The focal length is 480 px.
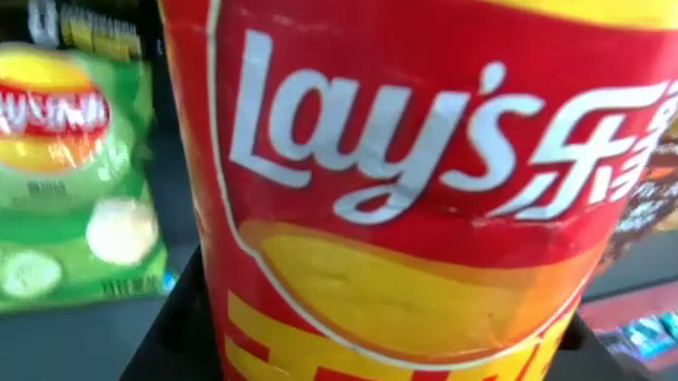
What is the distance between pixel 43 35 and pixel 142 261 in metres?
0.147

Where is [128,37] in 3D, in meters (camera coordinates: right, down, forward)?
(-0.139, -0.100, 0.317)

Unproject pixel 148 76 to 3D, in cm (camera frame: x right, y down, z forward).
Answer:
(-13.8, -8.2, 34.8)

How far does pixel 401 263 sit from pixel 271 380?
0.088 ft

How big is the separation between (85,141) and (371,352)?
277mm

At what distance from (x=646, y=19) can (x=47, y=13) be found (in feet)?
1.052

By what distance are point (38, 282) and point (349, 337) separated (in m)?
0.293

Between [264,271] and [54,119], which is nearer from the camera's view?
[264,271]

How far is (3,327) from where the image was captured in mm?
292

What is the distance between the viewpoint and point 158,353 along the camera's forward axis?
7.8 centimetres

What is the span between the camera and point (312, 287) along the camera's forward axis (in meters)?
0.056

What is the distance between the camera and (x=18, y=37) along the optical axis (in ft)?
0.881

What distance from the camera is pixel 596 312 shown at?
0.498 metres

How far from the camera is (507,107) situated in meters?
0.045

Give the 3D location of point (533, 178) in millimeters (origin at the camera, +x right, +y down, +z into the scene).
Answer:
(19, -1, 49)

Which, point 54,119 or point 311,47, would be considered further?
point 54,119

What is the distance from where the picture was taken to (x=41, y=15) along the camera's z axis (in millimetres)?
279

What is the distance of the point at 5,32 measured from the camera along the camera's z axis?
0.266 metres

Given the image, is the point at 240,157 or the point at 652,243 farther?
the point at 652,243

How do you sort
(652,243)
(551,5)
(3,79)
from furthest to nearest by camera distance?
(652,243), (3,79), (551,5)

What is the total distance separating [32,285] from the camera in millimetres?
282

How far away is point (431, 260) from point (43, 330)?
1.078ft

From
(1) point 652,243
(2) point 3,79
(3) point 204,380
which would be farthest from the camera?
(1) point 652,243
